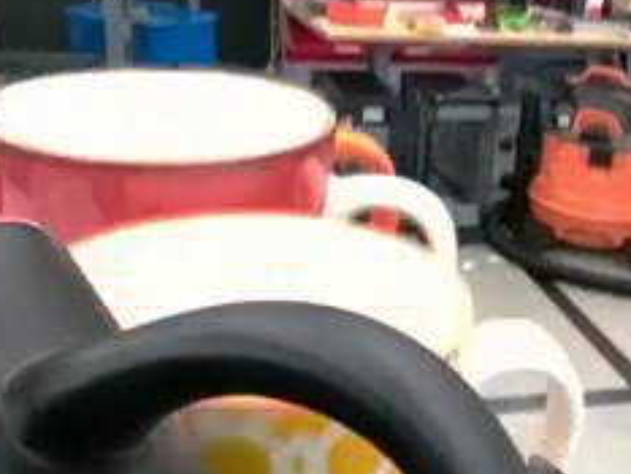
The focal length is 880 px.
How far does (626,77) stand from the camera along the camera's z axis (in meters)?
3.056

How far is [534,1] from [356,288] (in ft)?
11.387

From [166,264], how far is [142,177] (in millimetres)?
34

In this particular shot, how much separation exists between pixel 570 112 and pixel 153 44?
1674 mm

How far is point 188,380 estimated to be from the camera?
0.082 meters

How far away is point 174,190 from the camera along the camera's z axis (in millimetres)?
208

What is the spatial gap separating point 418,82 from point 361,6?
1.271 ft

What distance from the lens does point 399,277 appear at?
6.94 inches

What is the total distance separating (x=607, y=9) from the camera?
3.498 m

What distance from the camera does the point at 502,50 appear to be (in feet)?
9.812

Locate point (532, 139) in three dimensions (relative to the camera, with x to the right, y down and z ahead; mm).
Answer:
(782, -346, 3145)

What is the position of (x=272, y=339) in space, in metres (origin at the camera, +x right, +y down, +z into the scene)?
(-0.004, 0.009, 0.080)

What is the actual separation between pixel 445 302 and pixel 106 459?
92 millimetres

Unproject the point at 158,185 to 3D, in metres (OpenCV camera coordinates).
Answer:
(-0.035, -0.011, 0.207)

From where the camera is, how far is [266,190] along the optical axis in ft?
0.720

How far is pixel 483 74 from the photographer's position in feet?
10.629

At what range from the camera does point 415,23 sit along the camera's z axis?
3.076 meters
